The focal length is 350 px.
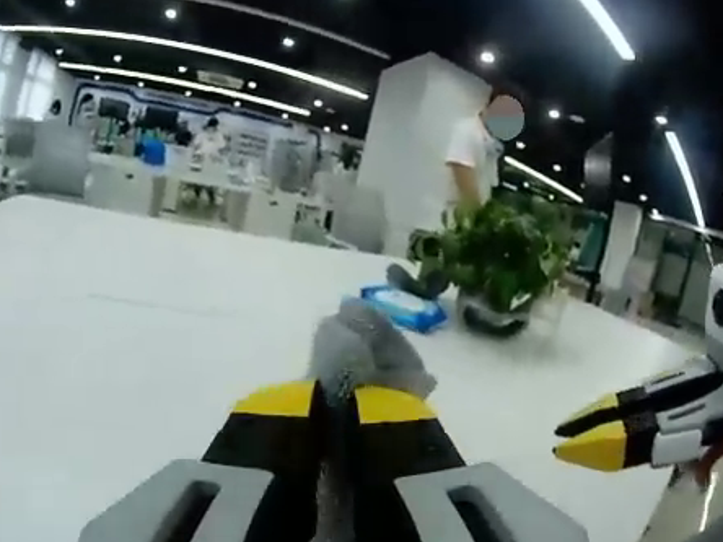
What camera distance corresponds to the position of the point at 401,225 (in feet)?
11.765

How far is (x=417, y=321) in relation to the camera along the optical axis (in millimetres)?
655

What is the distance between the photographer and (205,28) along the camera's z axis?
3446 millimetres

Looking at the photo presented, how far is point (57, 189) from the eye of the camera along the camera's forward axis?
1483 millimetres

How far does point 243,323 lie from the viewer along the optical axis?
0.493m

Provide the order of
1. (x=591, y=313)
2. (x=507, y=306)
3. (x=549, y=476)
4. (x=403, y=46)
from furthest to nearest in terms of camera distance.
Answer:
1. (x=403, y=46)
2. (x=591, y=313)
3. (x=507, y=306)
4. (x=549, y=476)

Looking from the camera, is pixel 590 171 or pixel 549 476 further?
pixel 590 171

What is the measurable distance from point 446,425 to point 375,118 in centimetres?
443.6

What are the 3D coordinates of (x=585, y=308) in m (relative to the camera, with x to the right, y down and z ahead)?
(1.085, 0.205, 1.411)

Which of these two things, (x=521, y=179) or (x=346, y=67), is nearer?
(x=346, y=67)

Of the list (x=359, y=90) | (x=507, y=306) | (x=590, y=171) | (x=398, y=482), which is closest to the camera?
(x=398, y=482)

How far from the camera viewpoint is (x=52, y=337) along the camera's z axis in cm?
26.7

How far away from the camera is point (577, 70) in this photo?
281.0 cm

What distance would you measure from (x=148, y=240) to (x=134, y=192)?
1842 mm

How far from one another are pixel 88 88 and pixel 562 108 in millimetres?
7693

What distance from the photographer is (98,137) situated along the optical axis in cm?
397.3

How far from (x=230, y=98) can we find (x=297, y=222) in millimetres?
3347

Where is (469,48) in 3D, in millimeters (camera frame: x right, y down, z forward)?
(1284, -2438, 3145)

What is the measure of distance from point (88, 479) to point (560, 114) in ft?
17.926

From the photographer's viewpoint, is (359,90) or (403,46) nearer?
(403,46)

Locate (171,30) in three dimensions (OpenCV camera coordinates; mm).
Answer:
(-2608, -3347, 3413)

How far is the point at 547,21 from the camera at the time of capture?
7.288 ft

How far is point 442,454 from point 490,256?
669mm
